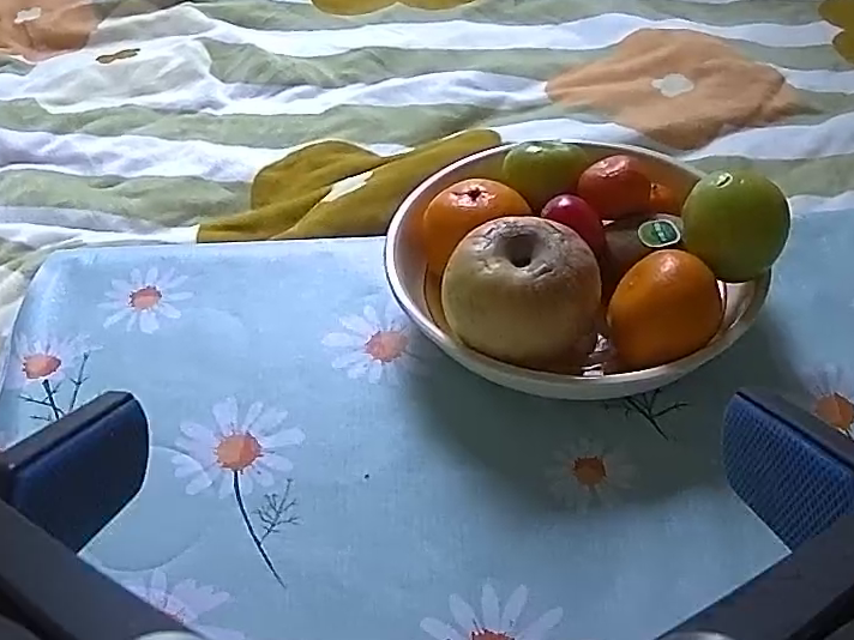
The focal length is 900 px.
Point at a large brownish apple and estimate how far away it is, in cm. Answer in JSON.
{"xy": [523, 294], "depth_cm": 38.8}
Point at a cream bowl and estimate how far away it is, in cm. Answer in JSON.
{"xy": [509, 376], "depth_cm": 38.9}
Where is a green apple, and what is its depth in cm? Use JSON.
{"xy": [735, 224], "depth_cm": 41.3}
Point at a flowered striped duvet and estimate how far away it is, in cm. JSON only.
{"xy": [209, 72], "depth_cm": 110.4}
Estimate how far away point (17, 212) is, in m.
0.899
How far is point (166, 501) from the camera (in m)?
0.376
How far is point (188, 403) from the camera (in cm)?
42.7
